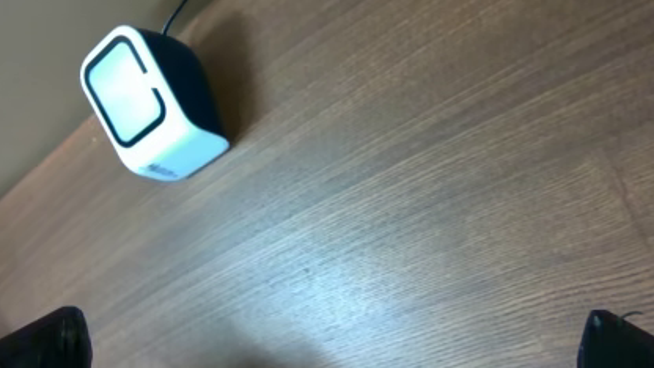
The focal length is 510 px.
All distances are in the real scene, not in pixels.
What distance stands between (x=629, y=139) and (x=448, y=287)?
14.3cm

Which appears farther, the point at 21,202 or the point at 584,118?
the point at 21,202

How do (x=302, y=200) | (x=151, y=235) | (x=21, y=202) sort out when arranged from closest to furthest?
(x=302, y=200)
(x=151, y=235)
(x=21, y=202)

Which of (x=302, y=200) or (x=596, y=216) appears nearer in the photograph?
(x=596, y=216)

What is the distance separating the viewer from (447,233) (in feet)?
1.132

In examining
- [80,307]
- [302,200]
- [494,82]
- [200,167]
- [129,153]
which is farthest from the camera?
[80,307]

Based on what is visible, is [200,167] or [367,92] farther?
[200,167]

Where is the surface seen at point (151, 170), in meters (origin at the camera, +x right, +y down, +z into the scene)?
(-0.157, -0.013, 0.461)

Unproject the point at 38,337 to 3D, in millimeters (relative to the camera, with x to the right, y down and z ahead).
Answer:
(-45, 24, 82)

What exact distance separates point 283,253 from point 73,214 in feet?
1.062

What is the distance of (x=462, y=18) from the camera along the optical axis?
13.44 inches

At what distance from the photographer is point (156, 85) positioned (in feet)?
1.369

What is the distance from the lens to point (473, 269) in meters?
0.334

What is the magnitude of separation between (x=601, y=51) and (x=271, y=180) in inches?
10.37

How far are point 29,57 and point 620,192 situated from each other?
51.4cm

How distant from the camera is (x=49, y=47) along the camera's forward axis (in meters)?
0.485

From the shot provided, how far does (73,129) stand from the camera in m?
0.624

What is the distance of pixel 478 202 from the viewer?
333 mm

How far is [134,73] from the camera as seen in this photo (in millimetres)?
425

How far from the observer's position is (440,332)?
34.6 centimetres

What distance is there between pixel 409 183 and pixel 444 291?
0.077 metres

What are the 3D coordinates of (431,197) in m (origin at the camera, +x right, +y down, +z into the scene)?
(0.072, 0.009, 0.352)

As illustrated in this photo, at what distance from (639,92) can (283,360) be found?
319 mm
